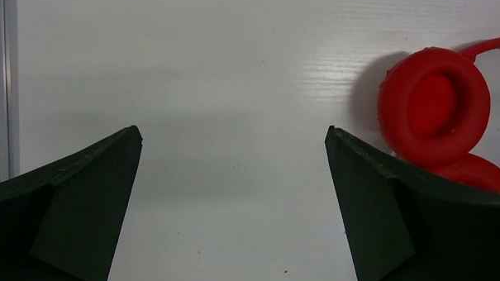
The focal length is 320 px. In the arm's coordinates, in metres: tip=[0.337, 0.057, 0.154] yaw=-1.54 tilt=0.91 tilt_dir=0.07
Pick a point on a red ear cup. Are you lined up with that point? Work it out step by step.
Red ear cup: at (472, 171)
Where the gripper would land if lowered straight down: (245, 120)
Offset right in the picture ~ 0.177 m
Offset up in the picture ~ -0.037 m
Picture right, in the arm's axes = (cos(yaw), sin(yaw)) = (cos(-1.54), sin(-1.54)) = (0.031, -1.000)
Picture up, in the arm's axes = (-sin(yaw), cos(yaw)) = (1.000, 0.031)
Move = offset right * picture right + offset up * picture up = 0.177 * (0.031, -1.000) + (-0.037) * (1.000, 0.031) = (-0.032, -0.178) m
New position = tip + move = (0.337, 0.057) + (-0.032, -0.178) = (0.305, -0.121) m
Length of the move = sqrt((-0.032)**2 + (-0.178)**2) = 0.181 m
Lined up (within 0.02 m)? 0.181 >= 0.02, so no
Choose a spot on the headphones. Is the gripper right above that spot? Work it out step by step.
Headphones: at (434, 99)
Where the gripper would land if lowered straight down: (245, 120)
Offset right in the picture ~ 0.152 m
Offset up in the picture ~ 0.017 m
Picture right, in the arm's axes = (cos(yaw), sin(yaw)) = (cos(-1.54), sin(-1.54)) = (0.031, -1.000)
Picture up, in the arm's axes = (-sin(yaw), cos(yaw)) = (1.000, 0.031)
Move = offset right * picture right + offset up * picture up = 0.152 * (0.031, -1.000) + 0.017 * (1.000, 0.031) = (0.022, -0.151) m
New position = tip + move = (0.337, 0.057) + (0.022, -0.151) = (0.359, -0.094) m
Length of the move = sqrt(0.022**2 + (-0.151)**2) = 0.153 m
Lined up (within 0.02 m)? 0.153 >= 0.02, so no
